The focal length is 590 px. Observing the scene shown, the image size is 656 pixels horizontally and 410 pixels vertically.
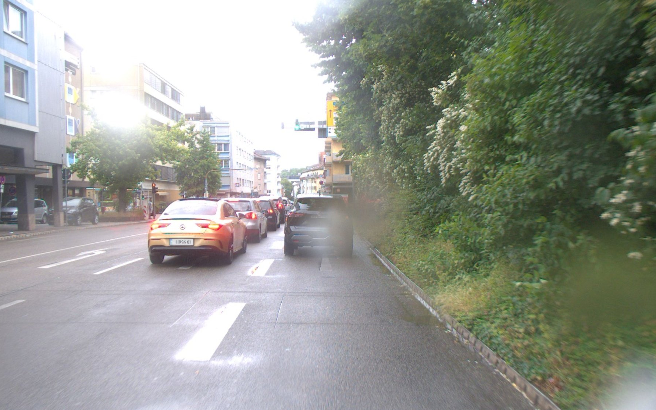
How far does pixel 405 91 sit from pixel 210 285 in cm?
613

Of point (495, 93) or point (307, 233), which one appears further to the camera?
point (307, 233)

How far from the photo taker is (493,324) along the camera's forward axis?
6030mm

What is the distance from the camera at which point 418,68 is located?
36.4 ft

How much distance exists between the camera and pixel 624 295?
4.94 meters

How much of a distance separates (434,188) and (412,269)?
5.92ft

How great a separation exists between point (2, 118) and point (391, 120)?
20392 millimetres

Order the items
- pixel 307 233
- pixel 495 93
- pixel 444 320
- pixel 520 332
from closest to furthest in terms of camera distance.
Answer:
pixel 520 332
pixel 495 93
pixel 444 320
pixel 307 233

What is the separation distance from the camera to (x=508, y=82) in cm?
587

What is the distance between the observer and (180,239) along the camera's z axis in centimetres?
1265

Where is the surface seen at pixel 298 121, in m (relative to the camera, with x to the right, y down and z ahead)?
(-2.49, -6.74, 50.25)

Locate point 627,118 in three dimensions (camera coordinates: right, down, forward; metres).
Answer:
(2.17, -0.60, 4.30)

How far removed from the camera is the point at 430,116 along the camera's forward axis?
11.8m

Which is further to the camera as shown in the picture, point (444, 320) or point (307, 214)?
point (307, 214)

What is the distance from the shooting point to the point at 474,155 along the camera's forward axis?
6710 millimetres

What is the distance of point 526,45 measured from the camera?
18.6ft

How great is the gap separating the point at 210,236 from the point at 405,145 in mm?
4524

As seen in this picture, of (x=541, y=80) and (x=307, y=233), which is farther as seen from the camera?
(x=307, y=233)

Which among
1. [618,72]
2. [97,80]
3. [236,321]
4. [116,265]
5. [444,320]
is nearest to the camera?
[618,72]

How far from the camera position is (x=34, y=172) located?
2881cm

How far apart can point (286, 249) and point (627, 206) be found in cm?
1126

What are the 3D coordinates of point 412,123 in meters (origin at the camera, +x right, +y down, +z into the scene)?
(1.81, -1.67, 12.68)

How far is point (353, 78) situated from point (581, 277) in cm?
1254
